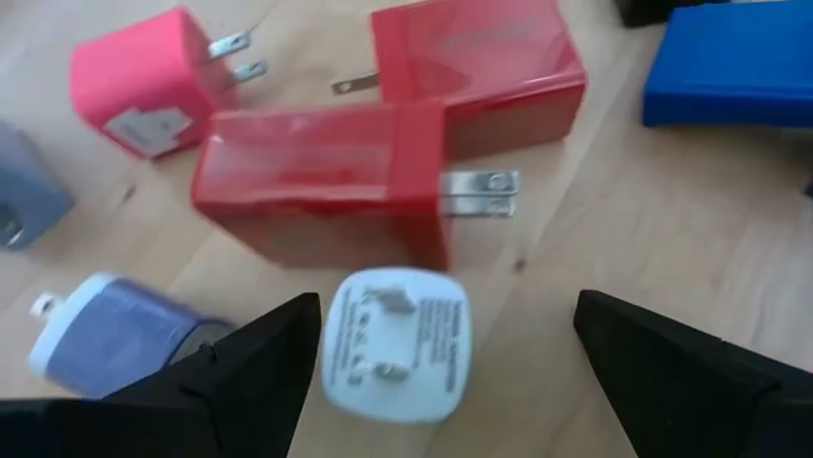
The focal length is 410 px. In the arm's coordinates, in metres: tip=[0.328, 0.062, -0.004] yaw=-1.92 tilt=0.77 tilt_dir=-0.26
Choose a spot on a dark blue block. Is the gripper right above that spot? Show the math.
Dark blue block: at (732, 68)
Where the gripper would land: (448, 305)
Offset right in the picture ≈ 0.077 m
Offset up in the picture ≈ 0.057 m
Picture right, in the arm's axes = (cos(yaw), sin(yaw)) = (cos(-1.92), sin(-1.92)) = (-0.342, -0.940)
Picture up, in the arm's axes = (-sin(yaw), cos(yaw)) = (0.940, -0.342)
Move = offset right · picture right + offset up · picture up = 0.077 · (-0.342, -0.940) + 0.057 · (0.940, -0.342) = (0.027, -0.092) m
Target = tip + move = (0.328, 0.062) + (0.027, -0.092) = (0.355, -0.030) m
Length of the move = √(0.027² + (-0.092)²) = 0.096 m
Lined up (within 0.02 m)? 0.096 ≥ 0.02, so no
